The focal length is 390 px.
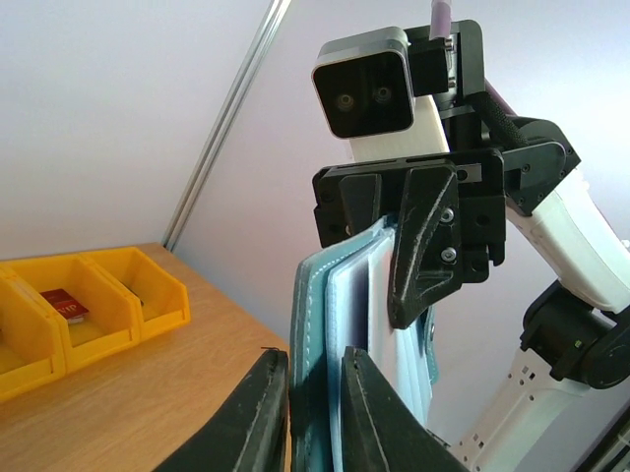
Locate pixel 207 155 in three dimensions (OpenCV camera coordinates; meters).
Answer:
(-0.253, -0.187, 0.931)

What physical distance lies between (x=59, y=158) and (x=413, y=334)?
0.670 metres

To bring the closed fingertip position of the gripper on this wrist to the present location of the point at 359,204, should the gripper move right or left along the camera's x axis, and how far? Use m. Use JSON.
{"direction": "right", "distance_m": 0.022}

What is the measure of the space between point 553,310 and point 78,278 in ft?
2.208

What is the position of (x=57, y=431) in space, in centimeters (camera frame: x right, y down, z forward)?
(-29.3, 22.8, 43.9)

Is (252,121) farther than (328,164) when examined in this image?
Yes

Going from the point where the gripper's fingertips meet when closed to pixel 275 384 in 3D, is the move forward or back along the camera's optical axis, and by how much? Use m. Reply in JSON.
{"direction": "back", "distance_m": 0.020}

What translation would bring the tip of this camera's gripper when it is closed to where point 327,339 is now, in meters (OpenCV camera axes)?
(0.003, -0.007, 0.003)

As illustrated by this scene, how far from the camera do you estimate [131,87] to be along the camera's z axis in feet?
2.194

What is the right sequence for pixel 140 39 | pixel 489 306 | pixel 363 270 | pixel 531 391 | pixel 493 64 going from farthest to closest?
pixel 489 306
pixel 493 64
pixel 140 39
pixel 531 391
pixel 363 270

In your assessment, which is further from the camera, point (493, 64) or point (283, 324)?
point (283, 324)

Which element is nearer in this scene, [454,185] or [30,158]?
[454,185]

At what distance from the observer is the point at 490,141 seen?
0.253m

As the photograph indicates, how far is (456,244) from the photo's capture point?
18.6cm

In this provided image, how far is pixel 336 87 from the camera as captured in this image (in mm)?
182

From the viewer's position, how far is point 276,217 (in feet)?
2.938

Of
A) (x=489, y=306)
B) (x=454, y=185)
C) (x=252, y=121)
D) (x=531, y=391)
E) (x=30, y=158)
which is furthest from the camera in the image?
(x=252, y=121)

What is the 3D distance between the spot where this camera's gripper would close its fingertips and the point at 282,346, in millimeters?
769

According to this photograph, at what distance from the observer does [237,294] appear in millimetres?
936

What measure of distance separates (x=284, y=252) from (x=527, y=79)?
1.929 feet

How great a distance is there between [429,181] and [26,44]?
0.586 metres

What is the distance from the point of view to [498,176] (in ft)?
0.633

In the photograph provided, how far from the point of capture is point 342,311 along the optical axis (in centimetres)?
10.3

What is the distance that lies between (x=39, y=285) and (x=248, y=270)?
1.415 feet

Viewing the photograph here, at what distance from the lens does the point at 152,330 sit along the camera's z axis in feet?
2.021

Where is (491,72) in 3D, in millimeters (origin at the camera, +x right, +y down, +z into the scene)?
(331, -296, 703)
